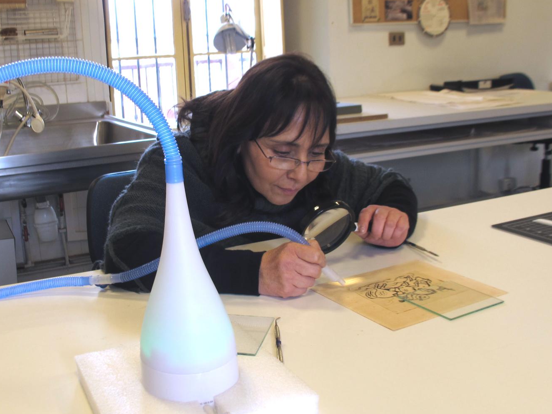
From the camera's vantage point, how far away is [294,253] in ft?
3.11

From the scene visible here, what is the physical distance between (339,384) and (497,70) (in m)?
3.58

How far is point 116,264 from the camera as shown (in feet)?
3.29

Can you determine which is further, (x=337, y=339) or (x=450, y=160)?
(x=450, y=160)

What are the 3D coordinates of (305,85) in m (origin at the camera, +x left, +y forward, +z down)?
(-0.06, 1.22, -0.24)

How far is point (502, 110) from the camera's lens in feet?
8.83

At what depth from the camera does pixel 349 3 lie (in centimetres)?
327

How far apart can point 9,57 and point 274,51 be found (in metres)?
1.41

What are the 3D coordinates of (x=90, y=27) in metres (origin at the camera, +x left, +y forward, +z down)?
(0.85, 2.81, -0.82)

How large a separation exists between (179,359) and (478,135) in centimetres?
244

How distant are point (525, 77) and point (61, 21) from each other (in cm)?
269

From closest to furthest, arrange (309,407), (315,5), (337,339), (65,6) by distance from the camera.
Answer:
(309,407) < (337,339) < (65,6) < (315,5)

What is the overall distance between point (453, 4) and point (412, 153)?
1458 mm

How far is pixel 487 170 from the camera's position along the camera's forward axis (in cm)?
385

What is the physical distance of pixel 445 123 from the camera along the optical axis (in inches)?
102

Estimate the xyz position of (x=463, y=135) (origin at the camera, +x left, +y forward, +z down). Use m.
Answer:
(-0.83, 2.78, -0.32)

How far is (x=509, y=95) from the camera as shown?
10.3ft

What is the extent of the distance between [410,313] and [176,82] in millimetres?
2560

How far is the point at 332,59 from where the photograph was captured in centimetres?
330

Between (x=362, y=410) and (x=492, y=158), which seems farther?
(x=492, y=158)

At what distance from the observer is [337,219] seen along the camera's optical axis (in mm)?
1105

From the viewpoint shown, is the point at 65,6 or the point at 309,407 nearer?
the point at 309,407

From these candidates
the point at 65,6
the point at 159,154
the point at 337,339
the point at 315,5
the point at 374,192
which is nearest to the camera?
the point at 337,339
